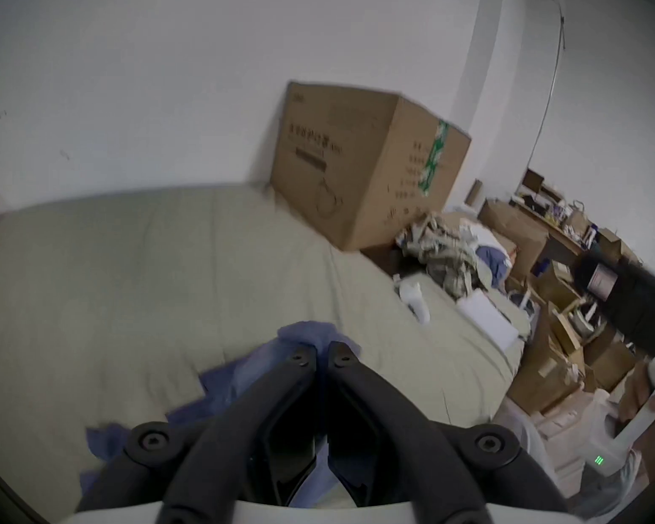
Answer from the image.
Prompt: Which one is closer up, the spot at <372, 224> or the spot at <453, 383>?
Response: The spot at <453, 383>, I think.

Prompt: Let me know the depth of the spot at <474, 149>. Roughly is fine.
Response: 1857 millimeters, roughly.

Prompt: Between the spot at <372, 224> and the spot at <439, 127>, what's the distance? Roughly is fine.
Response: Approximately 392 millimeters.

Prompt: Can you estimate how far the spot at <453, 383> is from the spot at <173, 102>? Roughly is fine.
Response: Around 1193 millimeters, point to point.

